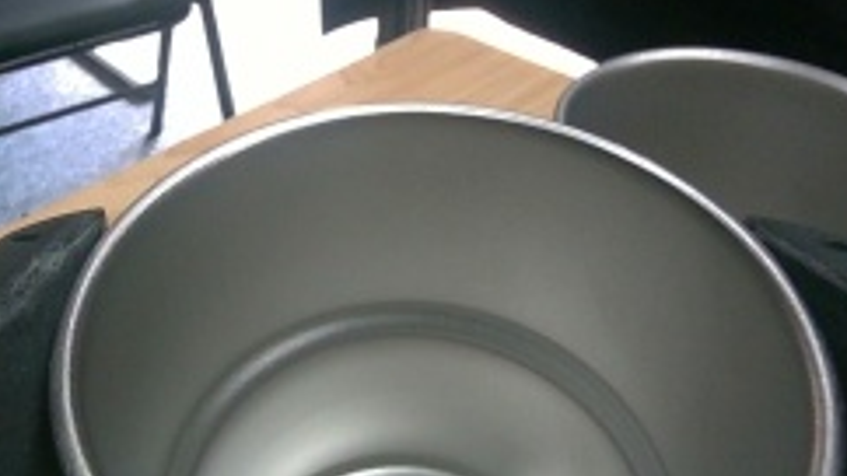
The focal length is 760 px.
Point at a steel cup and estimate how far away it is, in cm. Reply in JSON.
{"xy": [446, 390], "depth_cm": 11.2}
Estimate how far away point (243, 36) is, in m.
1.825
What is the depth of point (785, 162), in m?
0.188
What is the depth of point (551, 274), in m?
0.099
